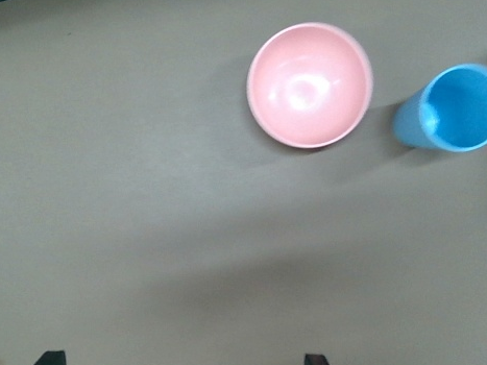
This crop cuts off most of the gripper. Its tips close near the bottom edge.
Does the end effector have to travel left to line up with the pink bowl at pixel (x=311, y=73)? Write 1 for yes and 0 for no.
Answer: 0
Does the end effector have to travel left to line up with the cup? Write 1 for yes and 0 for no.
Answer: 0
If the end effector travels 14 centimetres straight along where it's pointed, does it stop short of the cup? Write 1 for yes and 0 for no.
Answer: 1
How far is the pink bowl from me, looking through this camera? Roughly is fine. Don't use digits.
Answer: forty-eight centimetres
